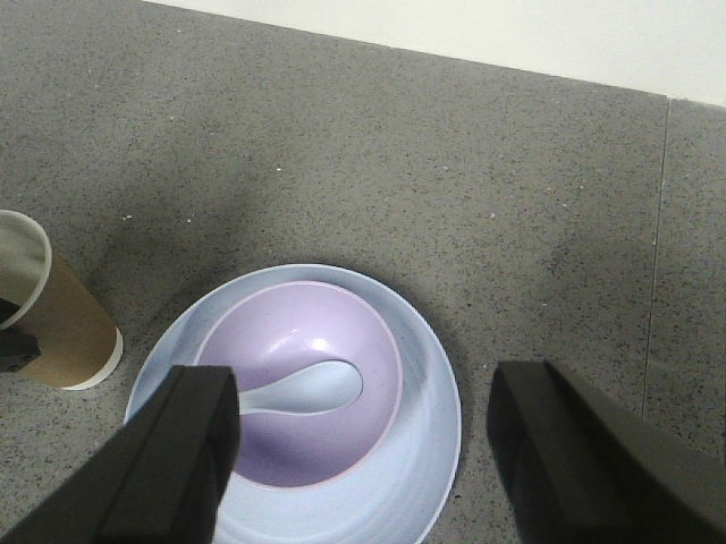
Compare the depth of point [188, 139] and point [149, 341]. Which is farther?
point [188, 139]
